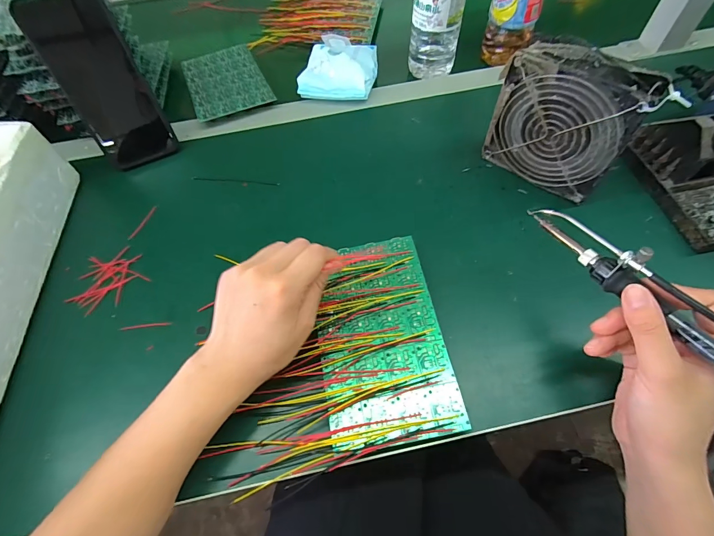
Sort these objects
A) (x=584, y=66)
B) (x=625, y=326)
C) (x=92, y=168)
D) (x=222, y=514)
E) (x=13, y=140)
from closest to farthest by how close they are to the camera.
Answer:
(x=625, y=326) → (x=584, y=66) → (x=13, y=140) → (x=92, y=168) → (x=222, y=514)

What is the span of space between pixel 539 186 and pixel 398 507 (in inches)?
14.37

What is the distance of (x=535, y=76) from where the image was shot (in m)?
0.32

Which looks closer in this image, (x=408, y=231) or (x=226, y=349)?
(x=226, y=349)

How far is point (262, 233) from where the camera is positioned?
376 millimetres

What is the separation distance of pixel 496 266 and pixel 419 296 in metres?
0.09

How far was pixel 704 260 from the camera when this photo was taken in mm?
340

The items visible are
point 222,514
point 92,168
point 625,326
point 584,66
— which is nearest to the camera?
point 625,326

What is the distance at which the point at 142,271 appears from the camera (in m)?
0.36

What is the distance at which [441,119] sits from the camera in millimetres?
450

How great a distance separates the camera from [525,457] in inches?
36.40

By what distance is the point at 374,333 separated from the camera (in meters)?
0.30

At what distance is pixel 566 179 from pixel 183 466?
1.361 ft

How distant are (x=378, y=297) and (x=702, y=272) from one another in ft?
1.01

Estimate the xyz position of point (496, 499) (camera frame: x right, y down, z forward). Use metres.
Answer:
(0.155, 0.257, 0.398)

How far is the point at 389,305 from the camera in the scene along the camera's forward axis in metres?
0.32

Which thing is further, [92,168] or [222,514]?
[222,514]

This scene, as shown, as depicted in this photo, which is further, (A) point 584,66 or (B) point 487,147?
(B) point 487,147

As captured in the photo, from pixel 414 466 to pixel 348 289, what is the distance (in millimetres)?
216

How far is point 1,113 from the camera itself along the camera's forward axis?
1.407 ft

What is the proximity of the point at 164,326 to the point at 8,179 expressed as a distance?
0.20 m

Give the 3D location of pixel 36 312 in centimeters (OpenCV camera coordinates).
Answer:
(-30.8, 4.2, 34.5)

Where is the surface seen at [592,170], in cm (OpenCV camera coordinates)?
(22.1, -9.1, 33.8)
